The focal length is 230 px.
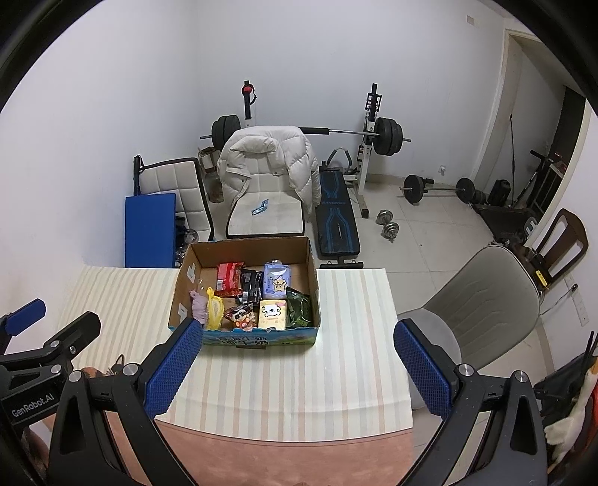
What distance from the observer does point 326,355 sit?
49.0cm

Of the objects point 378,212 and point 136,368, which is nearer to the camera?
point 136,368

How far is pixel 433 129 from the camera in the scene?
168.4 centimetres

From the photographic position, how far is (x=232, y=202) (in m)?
1.365

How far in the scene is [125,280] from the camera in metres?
0.605

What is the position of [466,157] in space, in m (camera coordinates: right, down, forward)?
(1.798, -1.022, 1.839)

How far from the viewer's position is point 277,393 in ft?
1.412

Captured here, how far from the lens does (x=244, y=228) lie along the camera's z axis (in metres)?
1.179

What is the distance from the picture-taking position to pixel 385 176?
2118 mm

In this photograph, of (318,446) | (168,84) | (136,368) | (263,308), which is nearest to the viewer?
(136,368)

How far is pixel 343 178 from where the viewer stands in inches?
72.57

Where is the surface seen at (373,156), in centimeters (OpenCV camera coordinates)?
(70.3, -91.5, 196.9)

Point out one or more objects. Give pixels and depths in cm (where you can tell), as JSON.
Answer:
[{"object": "open cardboard box", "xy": [310, 277]}, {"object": "grey chair", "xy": [482, 299], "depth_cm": 61.7}]

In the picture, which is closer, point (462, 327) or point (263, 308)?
point (263, 308)

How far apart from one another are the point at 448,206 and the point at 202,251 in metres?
2.339

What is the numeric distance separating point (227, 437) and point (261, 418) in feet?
0.296

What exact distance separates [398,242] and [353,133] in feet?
2.948

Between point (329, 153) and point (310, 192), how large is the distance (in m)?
0.791
